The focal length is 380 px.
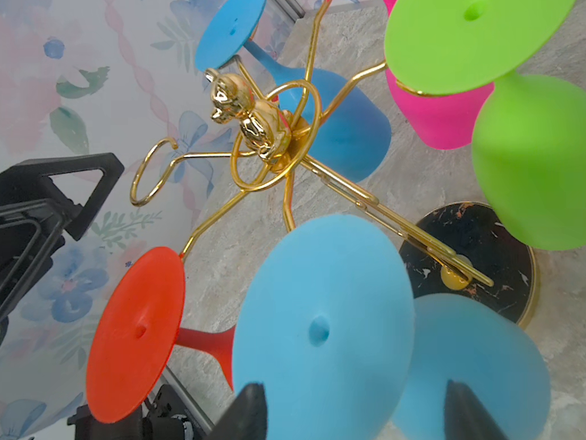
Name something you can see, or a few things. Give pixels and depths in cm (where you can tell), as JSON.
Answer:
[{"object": "rack", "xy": [245, 118], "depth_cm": 20.6}, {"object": "blue glass", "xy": [320, 334]}]

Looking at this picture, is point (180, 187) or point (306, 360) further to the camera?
point (180, 187)

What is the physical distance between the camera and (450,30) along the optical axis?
136 mm

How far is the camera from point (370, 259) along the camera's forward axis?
12.0 centimetres

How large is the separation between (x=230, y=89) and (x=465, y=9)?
11.8 cm

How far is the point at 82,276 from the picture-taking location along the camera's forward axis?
30.67 inches

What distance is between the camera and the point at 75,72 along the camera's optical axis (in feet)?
2.251

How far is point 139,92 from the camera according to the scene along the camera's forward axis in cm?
75.2

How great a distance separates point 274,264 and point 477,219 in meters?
0.320

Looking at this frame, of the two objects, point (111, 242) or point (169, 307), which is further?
point (111, 242)

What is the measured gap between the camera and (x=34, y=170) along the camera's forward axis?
12.05 inches

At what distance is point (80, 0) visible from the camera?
2.175 ft

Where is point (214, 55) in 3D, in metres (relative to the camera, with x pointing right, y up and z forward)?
(-0.055, 0.112, 0.282)

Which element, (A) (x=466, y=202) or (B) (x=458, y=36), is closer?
(B) (x=458, y=36)

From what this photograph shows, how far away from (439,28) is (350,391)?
12.8 centimetres

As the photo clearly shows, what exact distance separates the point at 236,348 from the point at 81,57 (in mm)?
695

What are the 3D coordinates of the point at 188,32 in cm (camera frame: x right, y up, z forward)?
(-20.1, 34.7, 77.5)

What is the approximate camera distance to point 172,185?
839 millimetres
